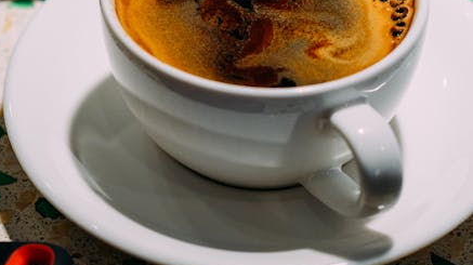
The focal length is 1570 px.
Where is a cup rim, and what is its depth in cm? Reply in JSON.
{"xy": [238, 88], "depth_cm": 43.5}
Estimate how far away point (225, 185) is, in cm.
47.1
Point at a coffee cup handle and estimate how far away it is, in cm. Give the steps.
Pixel: (367, 161)
Edges: (353, 216), (369, 104)
Apparent size = √((369 − 353)² + (216 − 104)²) = 113 px
True size ≈ 3.1 cm
Depth = focal length × true size ÷ apparent size = 1570 × 3.1 ÷ 113 = 43.1 cm
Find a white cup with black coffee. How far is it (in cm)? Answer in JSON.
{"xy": [268, 43], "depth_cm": 46.8}
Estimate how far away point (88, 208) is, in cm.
45.1
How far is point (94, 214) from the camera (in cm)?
44.9
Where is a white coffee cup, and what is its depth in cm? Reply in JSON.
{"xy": [272, 111], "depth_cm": 43.5}
